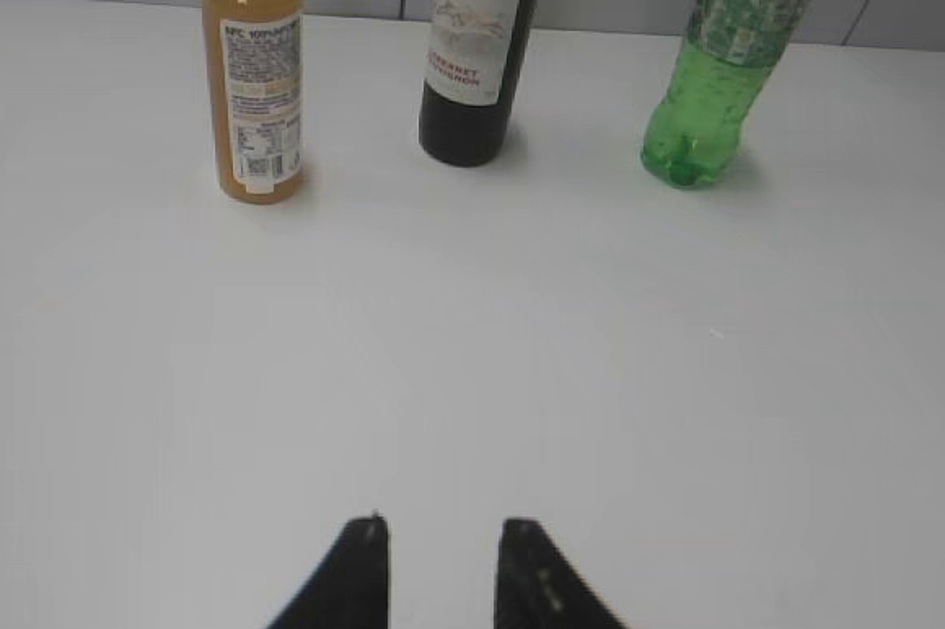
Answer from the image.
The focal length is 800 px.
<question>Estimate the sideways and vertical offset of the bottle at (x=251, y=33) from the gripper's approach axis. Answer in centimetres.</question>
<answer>Left by 8.9 cm; up by 8.2 cm</answer>
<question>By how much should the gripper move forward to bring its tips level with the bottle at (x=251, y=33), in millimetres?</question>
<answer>Approx. 326 mm</answer>
